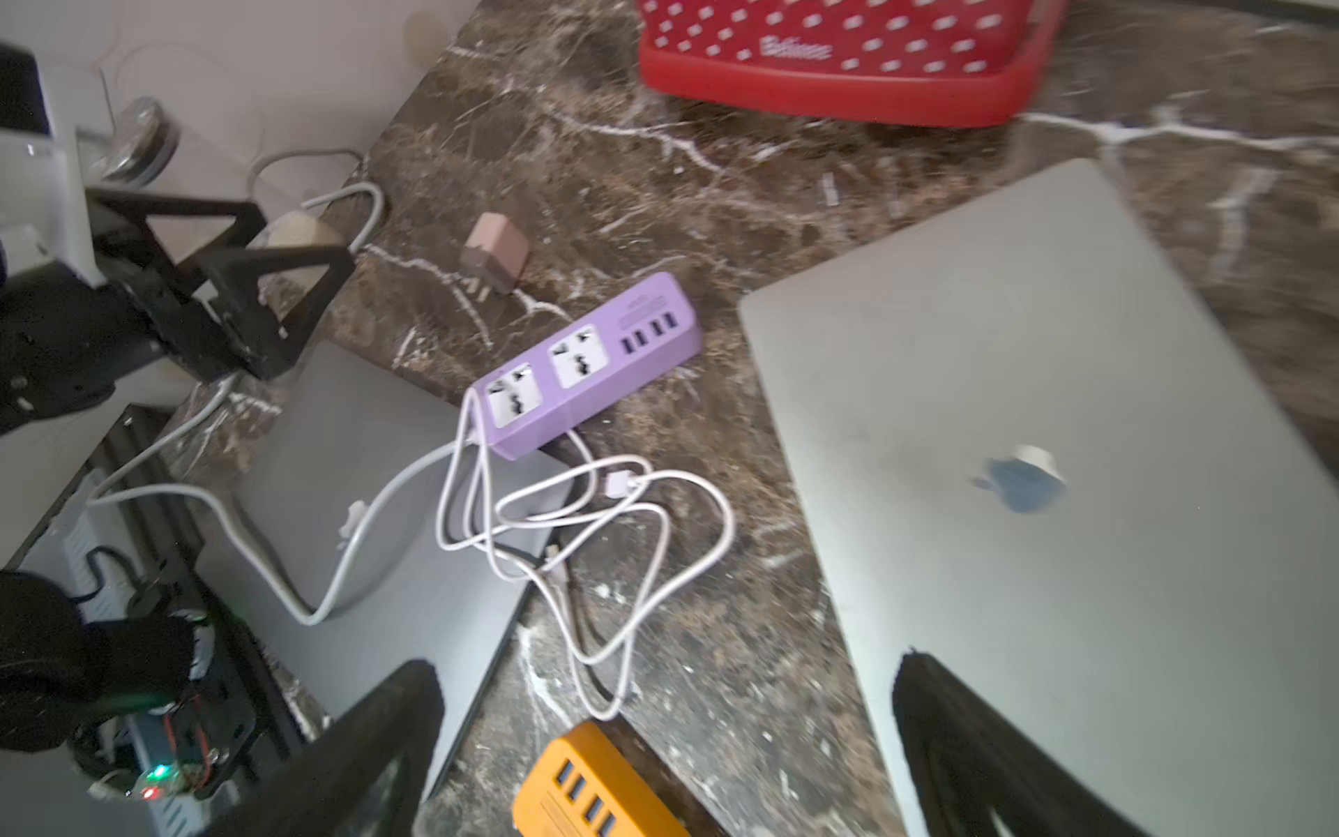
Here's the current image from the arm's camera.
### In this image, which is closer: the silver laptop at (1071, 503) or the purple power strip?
The silver laptop

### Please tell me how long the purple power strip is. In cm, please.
15.4 cm

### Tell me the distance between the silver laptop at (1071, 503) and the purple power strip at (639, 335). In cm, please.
24.3 cm

